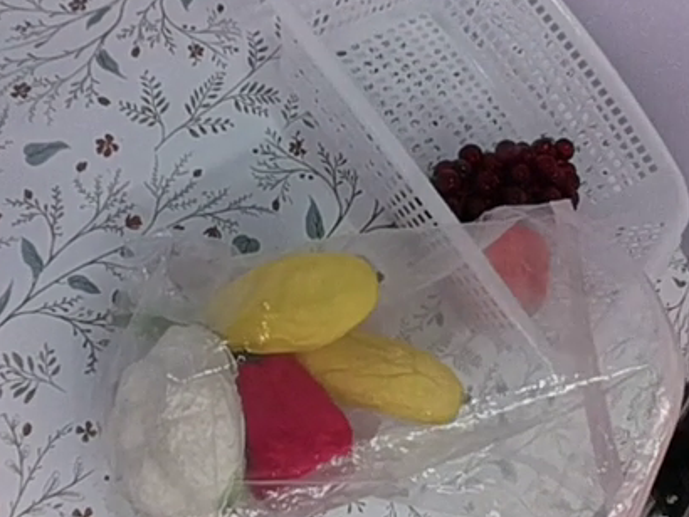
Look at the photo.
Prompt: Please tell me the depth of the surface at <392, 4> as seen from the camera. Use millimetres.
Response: From the viewpoint of this photo, the surface at <392, 4> is 484 millimetres away.

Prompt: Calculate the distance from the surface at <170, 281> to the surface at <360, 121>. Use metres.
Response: The straight-line distance between the surface at <170, 281> and the surface at <360, 121> is 0.161 metres.

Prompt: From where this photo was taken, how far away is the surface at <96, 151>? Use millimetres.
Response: The distance from the camera to the surface at <96, 151> is 372 millimetres.

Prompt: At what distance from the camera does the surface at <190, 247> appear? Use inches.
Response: The camera sees the surface at <190, 247> at a depth of 15.0 inches.

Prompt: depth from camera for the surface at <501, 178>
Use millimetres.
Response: Measured from the camera, the surface at <501, 178> is 443 millimetres away.

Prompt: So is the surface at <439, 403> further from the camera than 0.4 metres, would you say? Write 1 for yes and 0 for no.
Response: 0

